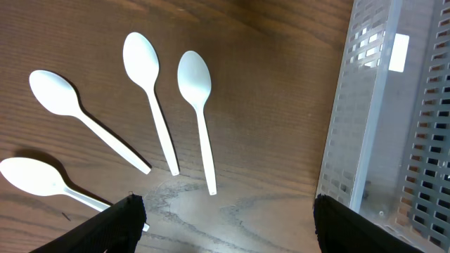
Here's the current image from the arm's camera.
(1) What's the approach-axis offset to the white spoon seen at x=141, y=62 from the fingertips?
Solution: 7.6 in.
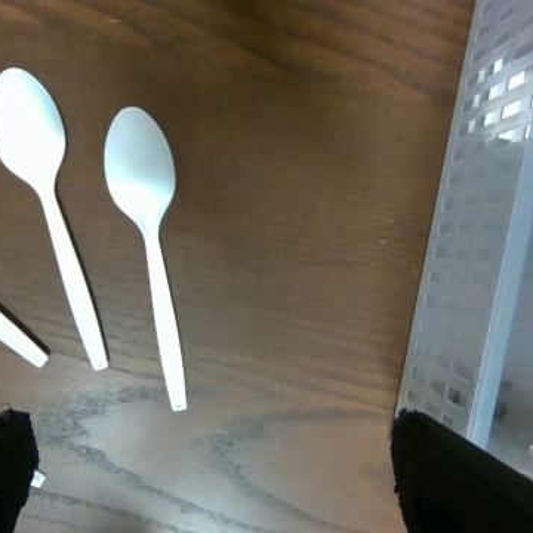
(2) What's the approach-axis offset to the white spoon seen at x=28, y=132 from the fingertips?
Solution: 7.6 in.
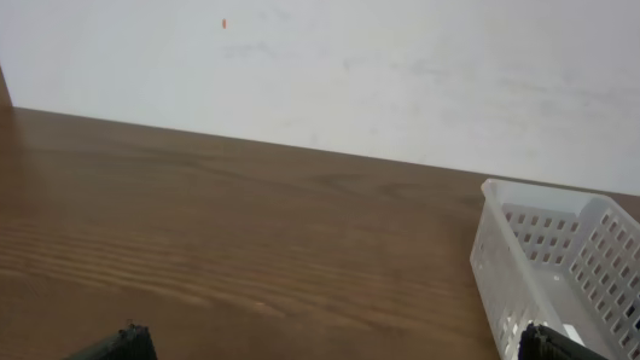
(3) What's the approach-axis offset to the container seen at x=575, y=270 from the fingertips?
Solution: 10.5 in.
